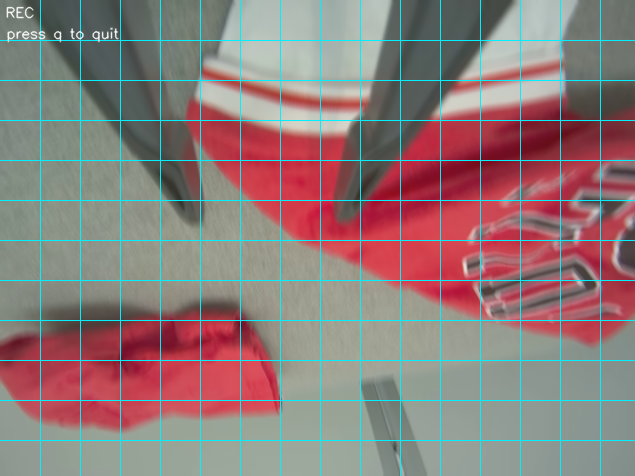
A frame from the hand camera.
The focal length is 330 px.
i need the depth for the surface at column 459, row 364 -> That's 14.2in.
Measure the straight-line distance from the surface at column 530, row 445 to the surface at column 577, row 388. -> About 5.8in, straight-line.
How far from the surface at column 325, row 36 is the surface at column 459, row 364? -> Straight line: 14.0in.
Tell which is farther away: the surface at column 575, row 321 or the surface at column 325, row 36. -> I think the surface at column 575, row 321.
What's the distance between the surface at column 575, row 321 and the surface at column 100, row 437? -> Close to 28.4in.
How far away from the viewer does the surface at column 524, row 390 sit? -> About 23.8in from the camera.
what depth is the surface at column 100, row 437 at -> 21.5in from the camera.
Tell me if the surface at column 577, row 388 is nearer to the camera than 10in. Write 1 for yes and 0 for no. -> 0
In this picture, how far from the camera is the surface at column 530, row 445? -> Roughly 21.4in from the viewpoint.
